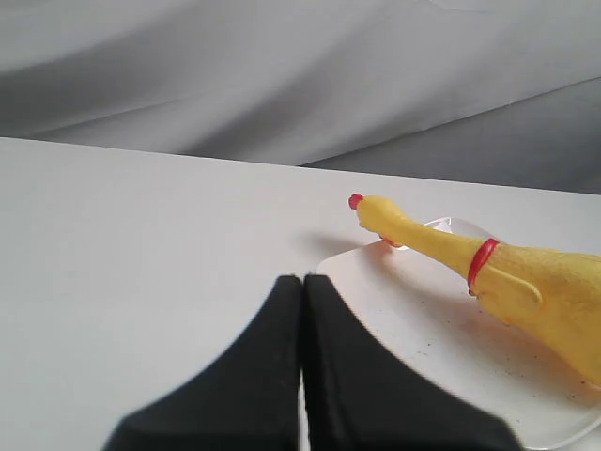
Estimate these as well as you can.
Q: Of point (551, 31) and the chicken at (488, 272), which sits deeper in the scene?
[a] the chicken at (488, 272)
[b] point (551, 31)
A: b
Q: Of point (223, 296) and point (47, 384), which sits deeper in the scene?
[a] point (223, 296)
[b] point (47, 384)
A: a
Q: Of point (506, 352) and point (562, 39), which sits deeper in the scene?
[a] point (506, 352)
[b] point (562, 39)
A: b
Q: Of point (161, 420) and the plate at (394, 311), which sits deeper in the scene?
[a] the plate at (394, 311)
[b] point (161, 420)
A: a
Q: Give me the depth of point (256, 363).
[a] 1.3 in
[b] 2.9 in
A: b
